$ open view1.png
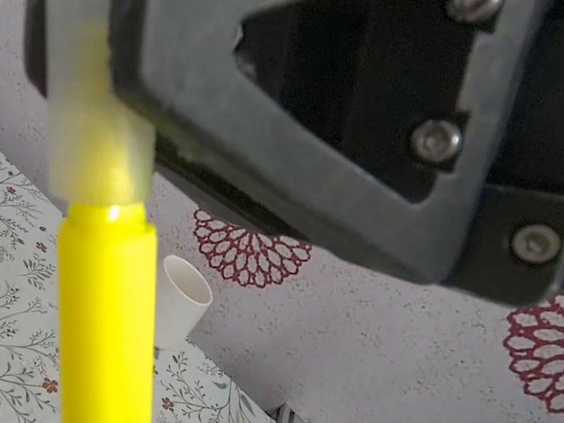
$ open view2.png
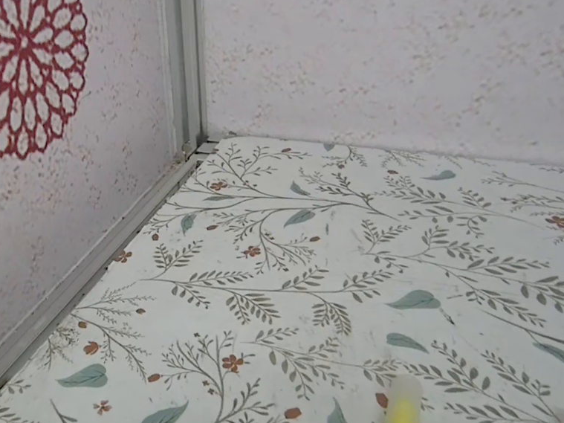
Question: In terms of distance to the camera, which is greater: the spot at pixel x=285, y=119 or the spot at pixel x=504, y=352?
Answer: spot at pixel x=285, y=119

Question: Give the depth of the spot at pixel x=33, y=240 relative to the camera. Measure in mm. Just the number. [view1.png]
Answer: 599

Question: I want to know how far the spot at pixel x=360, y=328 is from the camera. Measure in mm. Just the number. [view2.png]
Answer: 355

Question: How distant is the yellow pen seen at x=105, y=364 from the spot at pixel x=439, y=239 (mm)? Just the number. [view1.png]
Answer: 67

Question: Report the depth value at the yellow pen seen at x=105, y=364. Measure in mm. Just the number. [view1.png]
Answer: 65

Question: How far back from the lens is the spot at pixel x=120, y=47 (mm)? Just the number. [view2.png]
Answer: 489

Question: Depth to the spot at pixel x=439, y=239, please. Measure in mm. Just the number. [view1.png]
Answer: 107

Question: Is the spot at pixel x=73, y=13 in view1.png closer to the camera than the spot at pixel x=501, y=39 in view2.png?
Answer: Yep

